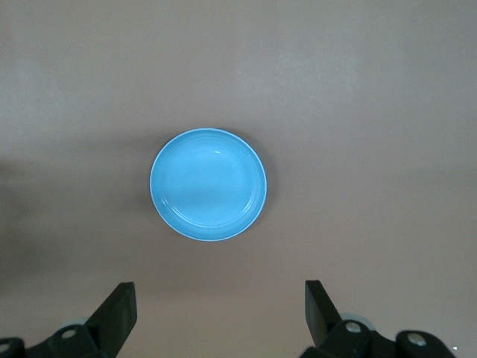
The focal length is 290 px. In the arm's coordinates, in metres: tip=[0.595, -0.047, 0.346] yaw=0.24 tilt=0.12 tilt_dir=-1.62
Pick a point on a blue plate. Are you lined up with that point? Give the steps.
Blue plate: at (208, 185)
Going straight down, the gripper lands at: (238, 169)
Error right in the picture ≈ -0.054 m
Error up in the picture ≈ -0.028 m
Picture right, in the arm's axes = (cos(yaw), sin(yaw)) = (cos(0.24), sin(0.24)) = (0.971, 0.238)
Picture up, in the arm's axes = (-sin(yaw), cos(yaw)) = (-0.238, 0.971)
Move = error right × picture right + error up × picture up = -0.054 × (0.971, 0.238) + (-0.028) × (-0.238, 0.971) = (-0.046, -0.040) m
Target = tip + move = (0.595, -0.047) + (-0.046, -0.040) = (0.549, -0.087) m
Length of the move = √((-0.046)² + (-0.040)²) = 0.061 m
Lined up (within 0.02 m)? 0.061 ≥ 0.02, so no
